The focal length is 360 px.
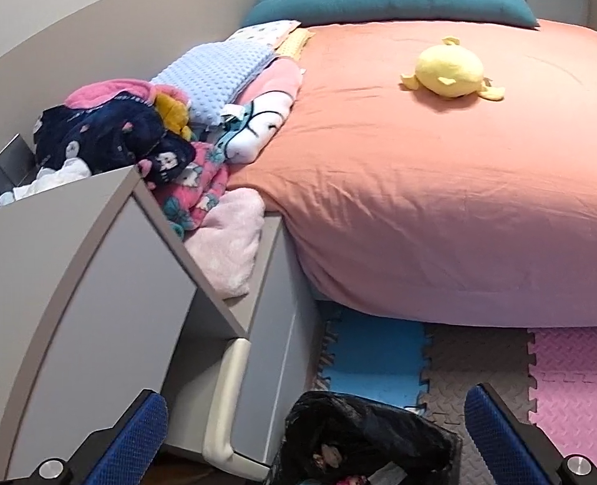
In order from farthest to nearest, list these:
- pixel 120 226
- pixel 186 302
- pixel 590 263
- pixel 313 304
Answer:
pixel 313 304
pixel 590 263
pixel 186 302
pixel 120 226

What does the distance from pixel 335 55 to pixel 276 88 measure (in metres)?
0.43

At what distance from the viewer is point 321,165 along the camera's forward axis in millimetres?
713

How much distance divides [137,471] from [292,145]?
751mm

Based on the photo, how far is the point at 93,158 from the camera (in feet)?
1.69

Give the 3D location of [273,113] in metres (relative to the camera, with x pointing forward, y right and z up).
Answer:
(0.820, -0.060, 0.307)

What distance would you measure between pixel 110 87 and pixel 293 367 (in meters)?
0.71

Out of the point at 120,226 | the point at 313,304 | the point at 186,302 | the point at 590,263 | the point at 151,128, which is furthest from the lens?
the point at 313,304

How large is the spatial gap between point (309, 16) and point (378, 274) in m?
1.37

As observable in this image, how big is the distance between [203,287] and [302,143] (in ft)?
1.49

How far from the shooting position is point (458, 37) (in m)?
1.15

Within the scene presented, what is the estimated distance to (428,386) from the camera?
2.639 feet

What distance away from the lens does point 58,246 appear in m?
0.27

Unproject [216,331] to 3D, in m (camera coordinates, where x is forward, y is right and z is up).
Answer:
(0.516, -0.123, -0.129)

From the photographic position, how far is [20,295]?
240 millimetres

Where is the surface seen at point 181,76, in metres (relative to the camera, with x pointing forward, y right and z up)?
(0.823, -0.296, 0.430)

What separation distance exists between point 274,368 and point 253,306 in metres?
0.15

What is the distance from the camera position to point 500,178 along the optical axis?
0.60 m

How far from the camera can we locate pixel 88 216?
0.28m

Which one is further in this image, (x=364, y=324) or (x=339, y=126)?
(x=364, y=324)

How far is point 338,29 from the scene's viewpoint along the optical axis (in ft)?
4.69

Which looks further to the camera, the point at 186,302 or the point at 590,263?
the point at 590,263

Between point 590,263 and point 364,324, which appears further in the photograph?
point 364,324
